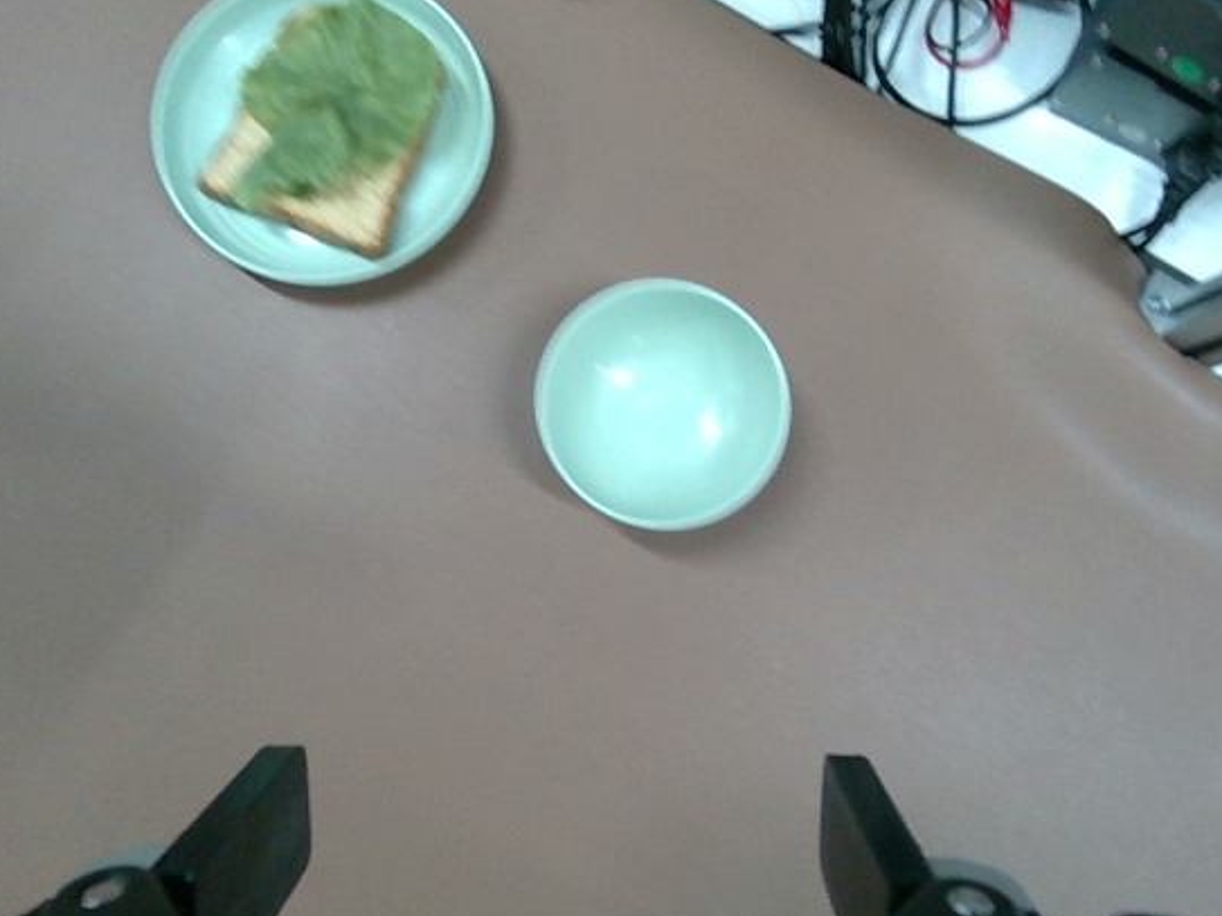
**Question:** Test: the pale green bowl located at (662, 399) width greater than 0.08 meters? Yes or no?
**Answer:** Yes

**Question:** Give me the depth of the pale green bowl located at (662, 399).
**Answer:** 0.514 meters

